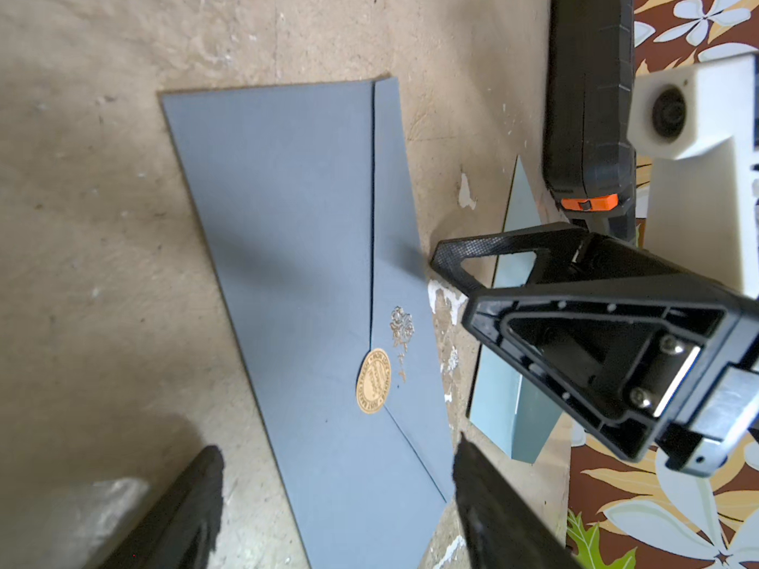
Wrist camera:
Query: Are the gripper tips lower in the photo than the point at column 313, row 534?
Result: No
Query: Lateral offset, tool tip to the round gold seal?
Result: Right: 1.3 cm
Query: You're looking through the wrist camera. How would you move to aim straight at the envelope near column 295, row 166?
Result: Left: 1.6 cm / up: 5.9 cm
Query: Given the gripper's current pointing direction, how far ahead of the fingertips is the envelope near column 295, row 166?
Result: 5.8 cm
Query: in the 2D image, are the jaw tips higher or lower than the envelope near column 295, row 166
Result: Lower
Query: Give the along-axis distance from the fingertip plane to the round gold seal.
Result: 5.7 cm
